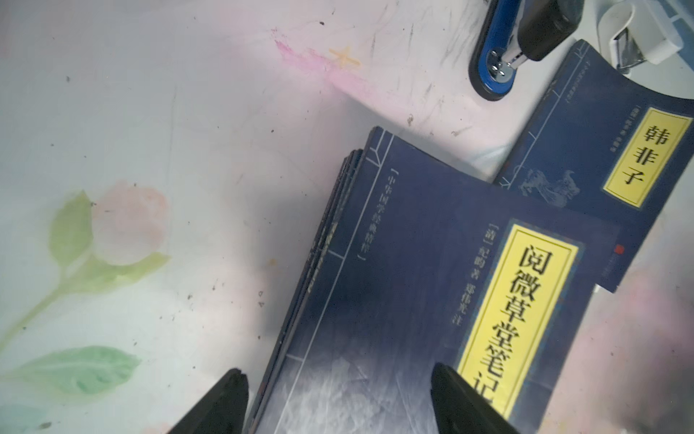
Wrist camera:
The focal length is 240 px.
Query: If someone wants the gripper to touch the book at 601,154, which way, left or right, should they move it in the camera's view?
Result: right
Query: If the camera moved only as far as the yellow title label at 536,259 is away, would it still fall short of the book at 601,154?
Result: yes
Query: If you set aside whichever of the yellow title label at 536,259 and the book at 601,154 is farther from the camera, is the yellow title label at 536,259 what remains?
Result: yes
